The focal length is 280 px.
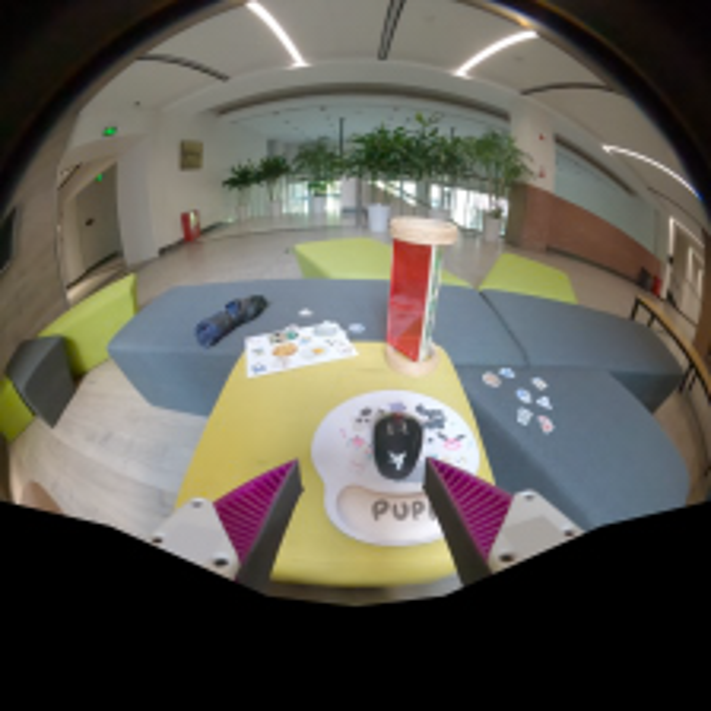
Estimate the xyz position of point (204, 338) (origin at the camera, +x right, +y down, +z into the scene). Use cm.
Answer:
(-37.7, -4.2, 62.1)

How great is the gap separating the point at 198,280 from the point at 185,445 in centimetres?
210.1

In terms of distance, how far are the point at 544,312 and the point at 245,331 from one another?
990mm

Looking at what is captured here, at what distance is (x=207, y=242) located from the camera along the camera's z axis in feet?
13.147

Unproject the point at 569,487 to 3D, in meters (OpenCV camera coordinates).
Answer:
(0.355, 0.220, 0.311)

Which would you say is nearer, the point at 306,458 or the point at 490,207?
the point at 306,458

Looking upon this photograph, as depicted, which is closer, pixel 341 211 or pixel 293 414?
pixel 293 414

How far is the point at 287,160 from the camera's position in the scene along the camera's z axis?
5.054 metres

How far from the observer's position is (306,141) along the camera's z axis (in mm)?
5162

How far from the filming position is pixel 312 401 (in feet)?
1.391

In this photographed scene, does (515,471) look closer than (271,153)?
Yes

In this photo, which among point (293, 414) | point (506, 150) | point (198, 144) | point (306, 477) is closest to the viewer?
point (306, 477)

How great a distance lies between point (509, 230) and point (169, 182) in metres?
6.089

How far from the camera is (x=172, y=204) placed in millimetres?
3602

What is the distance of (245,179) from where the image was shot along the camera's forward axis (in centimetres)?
501.5

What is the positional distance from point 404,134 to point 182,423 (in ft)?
13.553

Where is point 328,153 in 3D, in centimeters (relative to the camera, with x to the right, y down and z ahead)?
(-64.1, -468.9, 520.8)

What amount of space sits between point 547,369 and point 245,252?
340.8 cm

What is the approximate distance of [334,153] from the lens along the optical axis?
5330 millimetres

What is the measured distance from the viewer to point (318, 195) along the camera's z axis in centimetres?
526.9

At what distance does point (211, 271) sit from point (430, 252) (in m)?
2.875

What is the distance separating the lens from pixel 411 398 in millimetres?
426

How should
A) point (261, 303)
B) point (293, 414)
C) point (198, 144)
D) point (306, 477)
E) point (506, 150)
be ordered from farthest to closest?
1. point (198, 144)
2. point (506, 150)
3. point (261, 303)
4. point (293, 414)
5. point (306, 477)
